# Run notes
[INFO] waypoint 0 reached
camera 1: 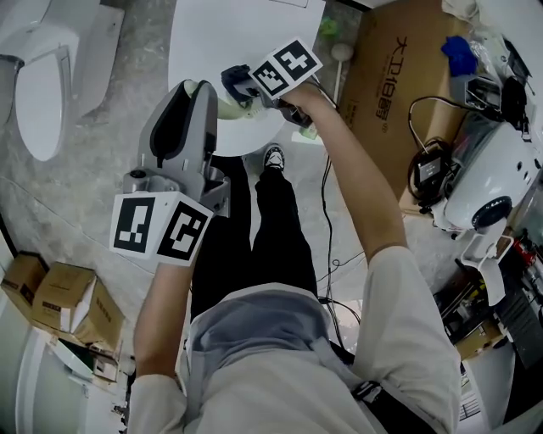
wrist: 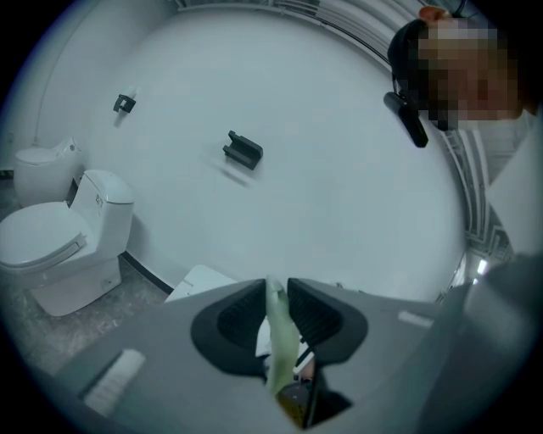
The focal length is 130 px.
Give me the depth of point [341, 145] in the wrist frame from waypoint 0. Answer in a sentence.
The depth is 60.9 centimetres.
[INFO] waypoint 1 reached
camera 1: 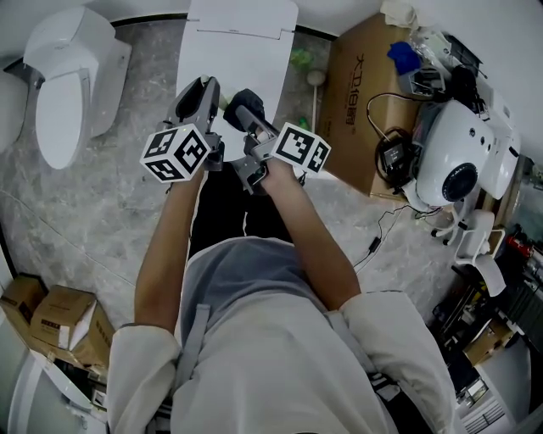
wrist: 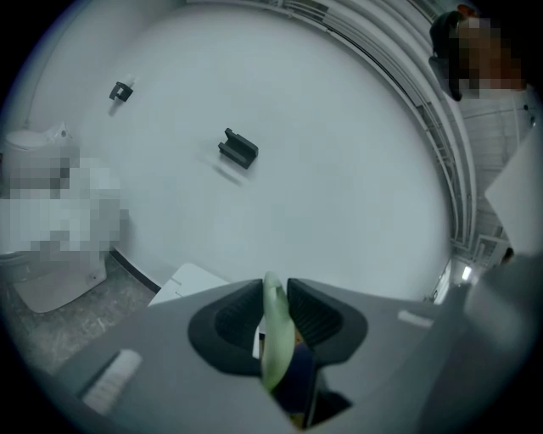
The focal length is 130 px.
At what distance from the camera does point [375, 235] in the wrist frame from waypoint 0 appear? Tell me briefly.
Roughly 70.1 centimetres from the viewpoint.
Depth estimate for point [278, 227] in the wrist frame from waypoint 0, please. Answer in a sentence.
I'd say 66.5 centimetres.
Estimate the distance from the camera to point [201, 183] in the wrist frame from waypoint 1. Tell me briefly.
59.1 centimetres, roughly.
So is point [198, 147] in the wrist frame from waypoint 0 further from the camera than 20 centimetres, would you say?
Yes
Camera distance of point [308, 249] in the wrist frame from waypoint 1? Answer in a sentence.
Point [308, 249] in the wrist frame from waypoint 1 sits about 71.9 centimetres away.
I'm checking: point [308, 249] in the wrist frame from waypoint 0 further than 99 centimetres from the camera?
No
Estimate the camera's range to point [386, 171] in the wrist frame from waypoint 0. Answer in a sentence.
It's 64.2 centimetres away.
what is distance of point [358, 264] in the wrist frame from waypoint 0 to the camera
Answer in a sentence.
It's roughly 72.6 centimetres from the lens.
